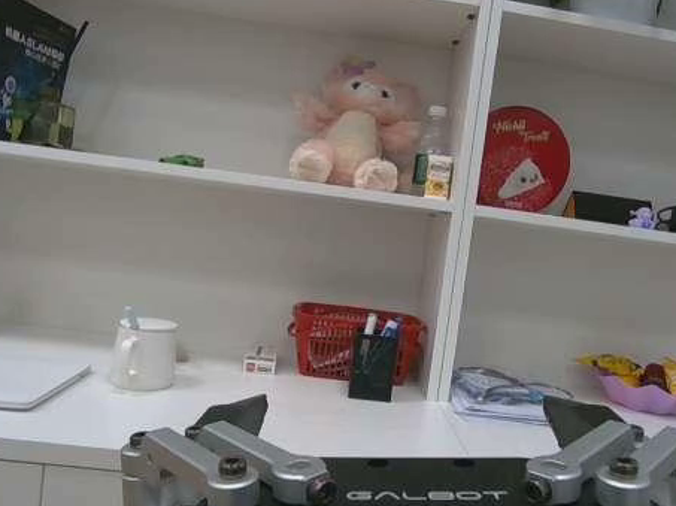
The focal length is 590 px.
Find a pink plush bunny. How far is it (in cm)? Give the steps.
Location: (363, 123)
Edge pixels: (300, 115), (419, 131)
Size in the image = √((419 - 300)² + (131 - 115)²) = 120 px
Actual size ≈ 22.5 cm
Distance = focal length · actual size / size in the image = 590 · 22.5 / 120 = 110.6 cm
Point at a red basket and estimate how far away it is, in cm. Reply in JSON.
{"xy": [323, 329], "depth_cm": 105.1}
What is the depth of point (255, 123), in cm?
119.1
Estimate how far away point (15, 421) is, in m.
0.690
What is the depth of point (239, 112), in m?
1.187
